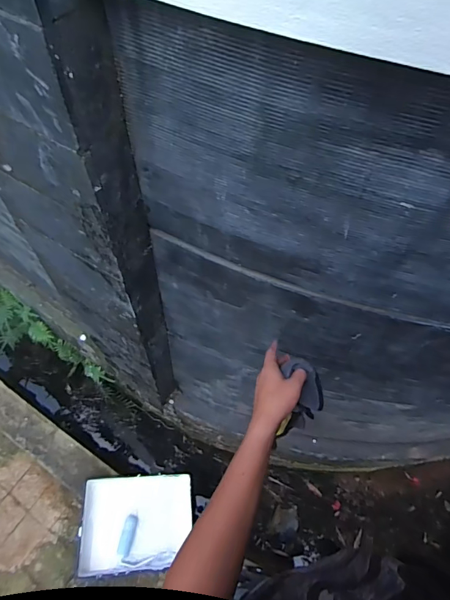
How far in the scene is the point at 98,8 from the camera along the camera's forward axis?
1.410 ft

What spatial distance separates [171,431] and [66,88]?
5.623 feet

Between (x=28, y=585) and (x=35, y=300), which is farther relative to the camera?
(x=35, y=300)

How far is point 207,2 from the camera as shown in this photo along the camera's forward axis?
350 mm

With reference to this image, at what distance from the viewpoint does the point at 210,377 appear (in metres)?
1.289

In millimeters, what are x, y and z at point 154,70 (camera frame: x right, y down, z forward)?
(-81, -265, 468)

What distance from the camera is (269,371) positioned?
612mm

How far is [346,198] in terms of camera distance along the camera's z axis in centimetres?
50.7

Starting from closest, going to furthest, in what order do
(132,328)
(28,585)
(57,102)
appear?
(57,102) < (132,328) < (28,585)

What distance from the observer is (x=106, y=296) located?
92.1 cm

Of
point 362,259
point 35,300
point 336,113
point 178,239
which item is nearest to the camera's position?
point 336,113

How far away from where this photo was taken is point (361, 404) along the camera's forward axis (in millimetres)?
1106

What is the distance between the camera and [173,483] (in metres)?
1.381

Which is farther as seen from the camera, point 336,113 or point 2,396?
point 2,396

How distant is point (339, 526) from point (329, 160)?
1.780 meters

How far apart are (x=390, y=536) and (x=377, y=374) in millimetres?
1264

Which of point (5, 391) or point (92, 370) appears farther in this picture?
point (92, 370)

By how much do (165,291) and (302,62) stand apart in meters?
0.632

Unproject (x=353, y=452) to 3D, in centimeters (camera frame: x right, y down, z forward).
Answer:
(50.2, 59.6, 158.1)

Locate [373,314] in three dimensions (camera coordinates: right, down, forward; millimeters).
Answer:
(261, 25, 711)

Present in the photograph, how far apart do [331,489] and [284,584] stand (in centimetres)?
163.0

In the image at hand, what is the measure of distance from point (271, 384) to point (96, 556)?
1077mm

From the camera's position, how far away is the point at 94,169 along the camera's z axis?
0.549 meters
